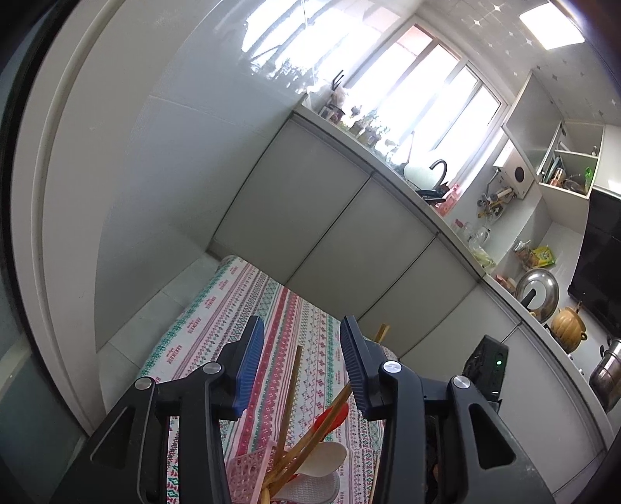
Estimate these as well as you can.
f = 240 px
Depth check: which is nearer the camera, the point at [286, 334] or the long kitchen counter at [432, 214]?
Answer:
Of the two, the point at [286, 334] and the long kitchen counter at [432, 214], the one nearest the camera is the point at [286, 334].
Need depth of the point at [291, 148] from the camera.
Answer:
Relative to the camera, the point at [291, 148] sits at a depth of 0.869 m.
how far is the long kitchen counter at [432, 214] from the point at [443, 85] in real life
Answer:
The Euclidean distance from the point at [443, 85] to the long kitchen counter at [432, 214] measures 1.286 m.
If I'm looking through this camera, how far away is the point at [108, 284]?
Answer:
The point at [108, 284] is at a depth of 0.370 m.
